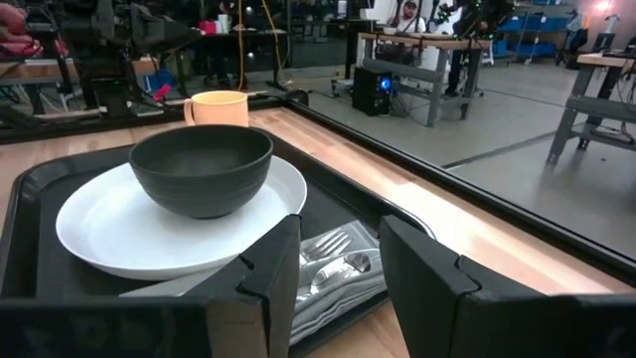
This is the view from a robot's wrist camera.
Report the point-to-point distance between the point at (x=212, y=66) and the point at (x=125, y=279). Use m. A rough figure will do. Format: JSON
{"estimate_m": 4.9}
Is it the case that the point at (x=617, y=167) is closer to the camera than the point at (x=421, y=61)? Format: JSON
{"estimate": true}
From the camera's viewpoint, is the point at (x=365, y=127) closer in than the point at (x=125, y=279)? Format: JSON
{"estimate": false}
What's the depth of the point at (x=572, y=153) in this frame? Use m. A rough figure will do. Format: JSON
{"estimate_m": 2.8}
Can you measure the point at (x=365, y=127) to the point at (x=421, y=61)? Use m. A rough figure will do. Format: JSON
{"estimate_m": 1.1}
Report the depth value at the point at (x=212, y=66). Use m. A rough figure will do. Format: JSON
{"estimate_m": 4.6}
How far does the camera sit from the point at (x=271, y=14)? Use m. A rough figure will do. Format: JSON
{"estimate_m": 4.8}
